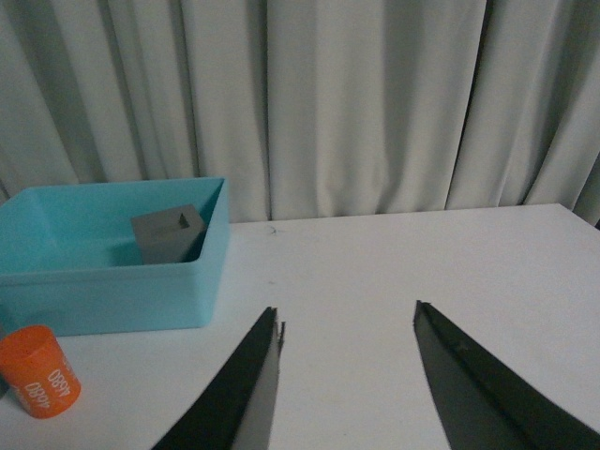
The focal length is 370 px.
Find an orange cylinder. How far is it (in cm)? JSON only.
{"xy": [36, 369], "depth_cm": 33.2}
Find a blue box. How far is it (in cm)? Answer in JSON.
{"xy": [84, 250], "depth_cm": 60.6}
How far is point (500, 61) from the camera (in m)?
0.530
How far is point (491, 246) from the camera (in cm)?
58.9
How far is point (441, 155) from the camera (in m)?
0.615
